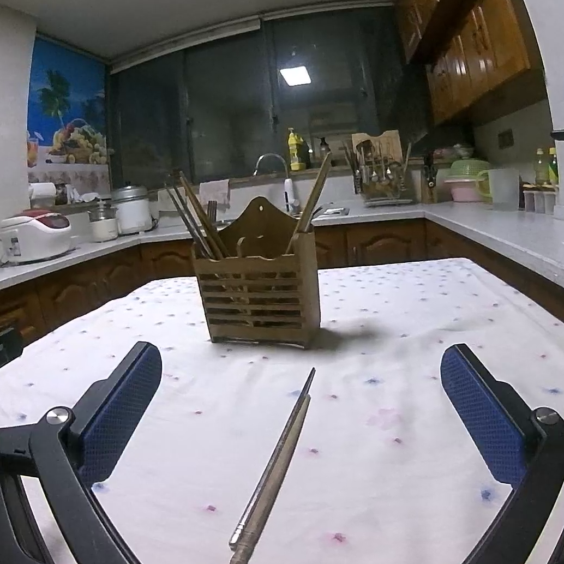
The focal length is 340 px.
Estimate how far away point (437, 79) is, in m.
1.644
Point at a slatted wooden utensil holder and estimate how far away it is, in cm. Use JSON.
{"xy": [257, 295], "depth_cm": 40.2}
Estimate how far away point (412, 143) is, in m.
1.974
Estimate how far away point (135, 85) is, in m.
2.248
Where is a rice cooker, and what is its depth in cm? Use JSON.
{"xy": [33, 235], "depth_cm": 105.2}
